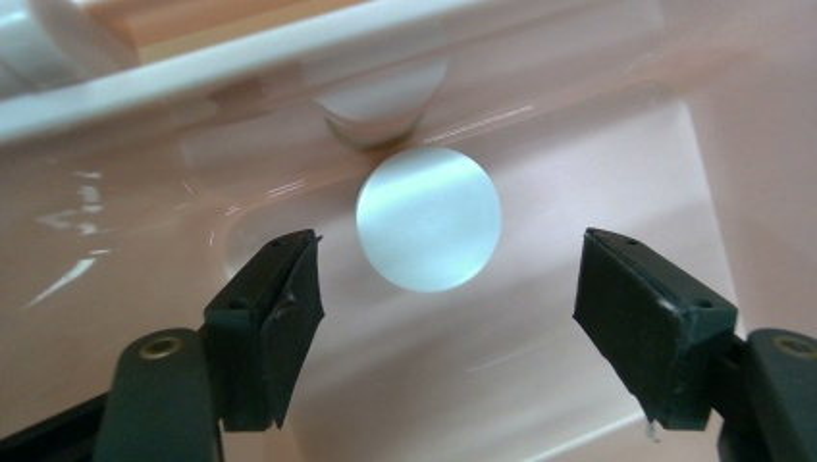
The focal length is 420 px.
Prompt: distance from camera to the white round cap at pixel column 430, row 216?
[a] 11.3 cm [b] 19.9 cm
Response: [a] 11.3 cm

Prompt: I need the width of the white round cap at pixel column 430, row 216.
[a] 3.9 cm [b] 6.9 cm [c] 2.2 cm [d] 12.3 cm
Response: [a] 3.9 cm

